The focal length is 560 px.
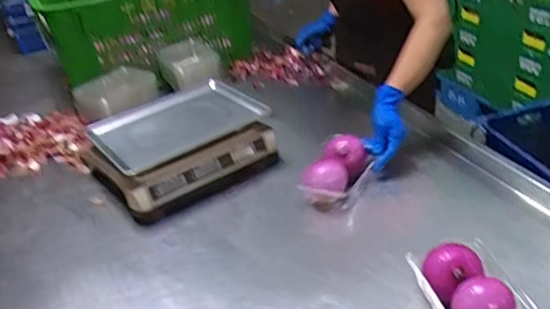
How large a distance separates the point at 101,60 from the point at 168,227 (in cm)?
55.0

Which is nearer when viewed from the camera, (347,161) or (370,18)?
(347,161)

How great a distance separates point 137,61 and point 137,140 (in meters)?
0.436

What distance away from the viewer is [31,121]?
51.20 inches

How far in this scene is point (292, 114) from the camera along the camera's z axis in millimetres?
1445

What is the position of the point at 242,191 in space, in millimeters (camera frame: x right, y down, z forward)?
(-65, 74, 1133)

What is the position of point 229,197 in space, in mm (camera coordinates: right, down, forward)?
(-91, 85, 1115)

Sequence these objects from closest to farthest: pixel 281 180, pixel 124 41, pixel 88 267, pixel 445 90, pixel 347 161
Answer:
1. pixel 88 267
2. pixel 347 161
3. pixel 281 180
4. pixel 124 41
5. pixel 445 90

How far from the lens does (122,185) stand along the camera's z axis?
1.037 meters

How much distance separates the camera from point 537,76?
6.920 ft

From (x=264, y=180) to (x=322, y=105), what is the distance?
385 millimetres

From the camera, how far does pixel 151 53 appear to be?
1.475 metres

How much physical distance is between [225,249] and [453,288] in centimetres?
38.7

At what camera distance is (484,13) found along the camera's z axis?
2288mm

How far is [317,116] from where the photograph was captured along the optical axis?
144.1 cm

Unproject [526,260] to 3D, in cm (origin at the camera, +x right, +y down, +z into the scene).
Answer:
(39.9, 16.8, 88.9)

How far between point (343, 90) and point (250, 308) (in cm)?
76.3

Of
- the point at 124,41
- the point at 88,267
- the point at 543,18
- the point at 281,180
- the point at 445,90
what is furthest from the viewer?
the point at 445,90

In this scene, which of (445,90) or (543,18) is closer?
(543,18)

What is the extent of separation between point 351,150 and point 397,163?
7.78 inches

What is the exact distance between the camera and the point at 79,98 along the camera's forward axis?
130.6cm

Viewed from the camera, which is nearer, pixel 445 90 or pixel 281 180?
pixel 281 180

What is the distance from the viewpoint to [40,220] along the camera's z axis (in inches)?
41.52
